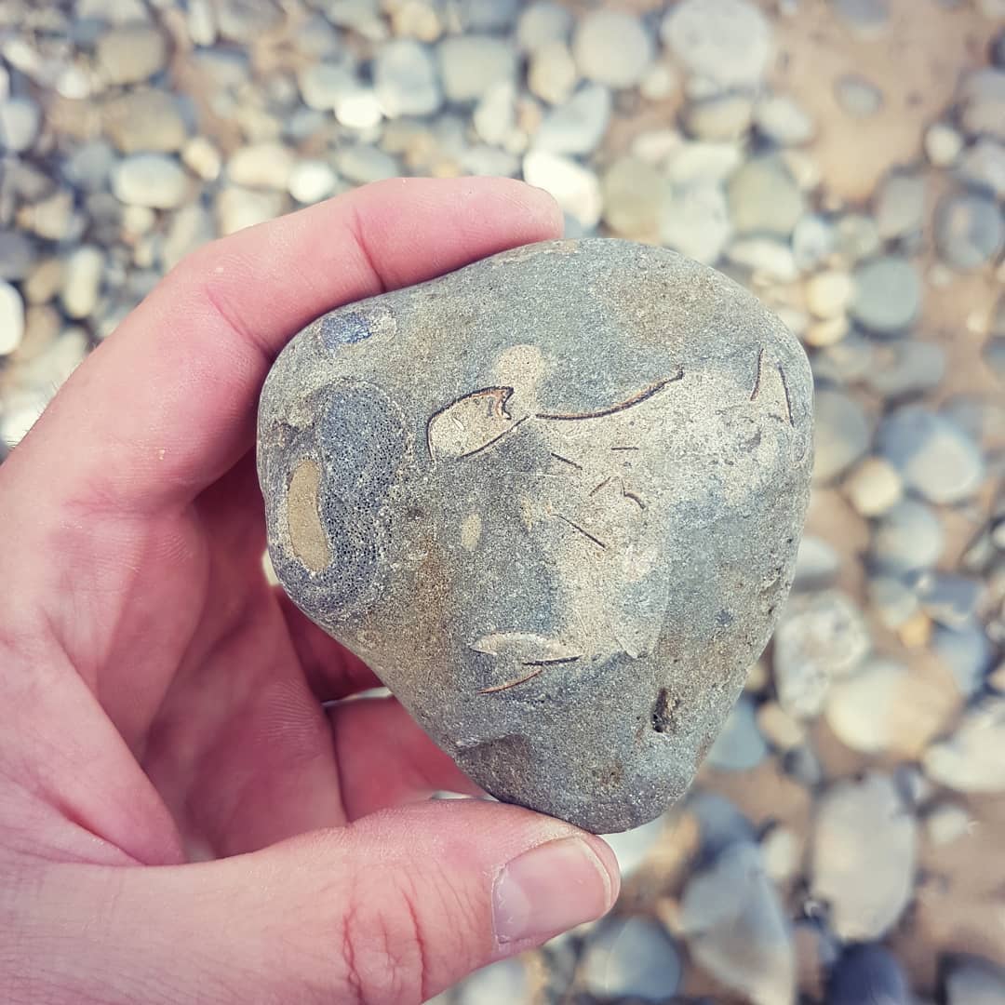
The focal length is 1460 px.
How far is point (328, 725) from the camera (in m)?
0.536
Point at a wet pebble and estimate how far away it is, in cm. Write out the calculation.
Pixel: (864, 856)
Edges: (862, 939), (865, 776)
Size in the image = √((865 - 862)² + (939 - 776)²) = 163 px
Physical size ≈ 6.0 cm
Distance from the camera = focal length × physical size / size in the image = 1460 × 6.0 / 163 = 53.7 cm
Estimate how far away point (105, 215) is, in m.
0.617
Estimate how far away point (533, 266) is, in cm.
41.3
